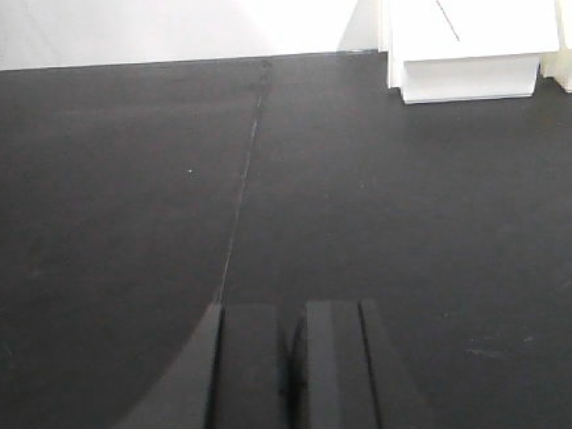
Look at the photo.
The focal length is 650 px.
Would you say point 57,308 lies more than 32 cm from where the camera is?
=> Yes.
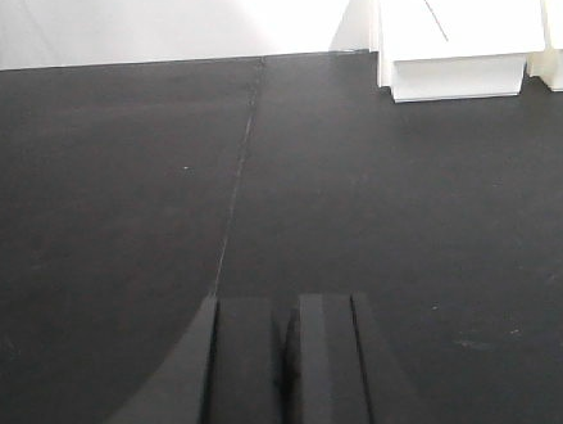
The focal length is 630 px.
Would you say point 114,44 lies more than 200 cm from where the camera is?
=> No.
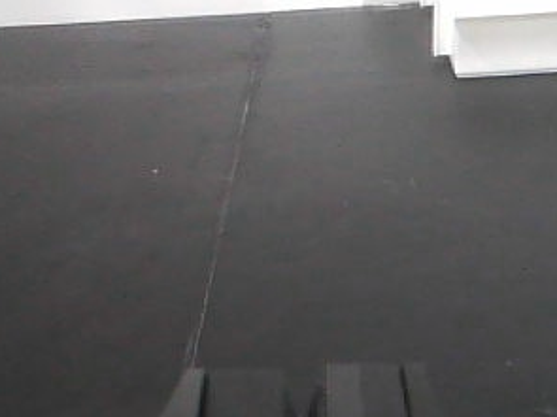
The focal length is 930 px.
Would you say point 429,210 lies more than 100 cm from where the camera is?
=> No.
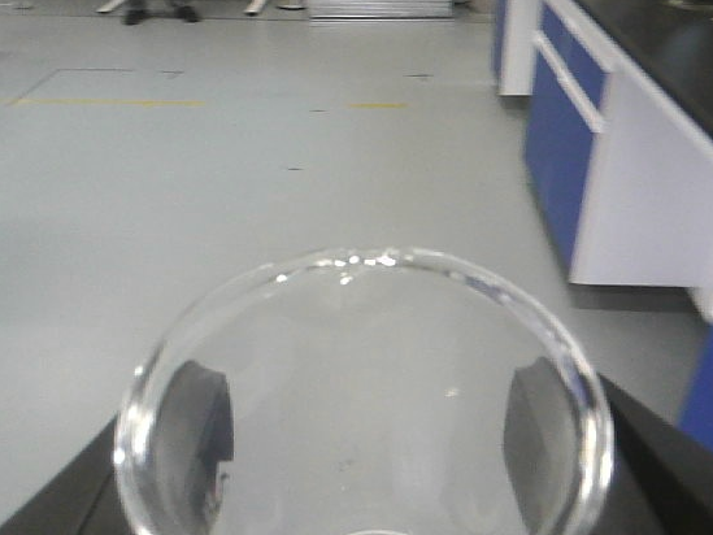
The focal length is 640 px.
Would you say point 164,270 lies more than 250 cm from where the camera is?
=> No.
